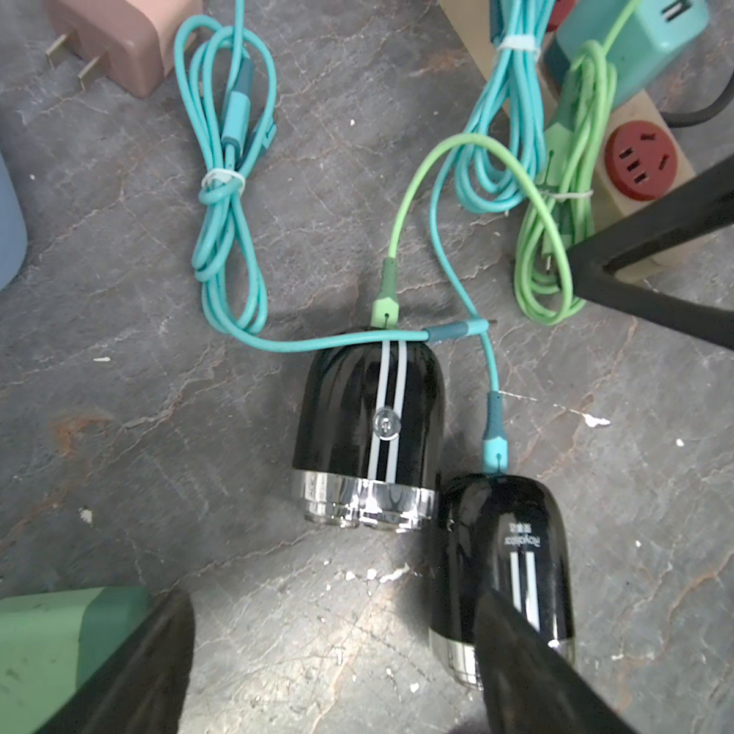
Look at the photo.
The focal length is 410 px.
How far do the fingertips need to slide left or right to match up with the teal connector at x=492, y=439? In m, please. 0.064 metres right
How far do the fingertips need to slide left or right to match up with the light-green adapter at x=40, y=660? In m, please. 0.084 metres left
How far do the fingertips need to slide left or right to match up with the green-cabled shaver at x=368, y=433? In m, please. 0.011 metres right
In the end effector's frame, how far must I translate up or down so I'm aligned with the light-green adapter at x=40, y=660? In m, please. 0.032 metres down
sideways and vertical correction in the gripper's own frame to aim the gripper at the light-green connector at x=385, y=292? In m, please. 0.020 metres right, 0.039 metres up
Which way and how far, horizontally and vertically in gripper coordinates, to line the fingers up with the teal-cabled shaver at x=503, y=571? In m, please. 0.060 metres right, 0.040 metres down
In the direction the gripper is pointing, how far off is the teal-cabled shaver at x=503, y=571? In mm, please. 40 millimetres
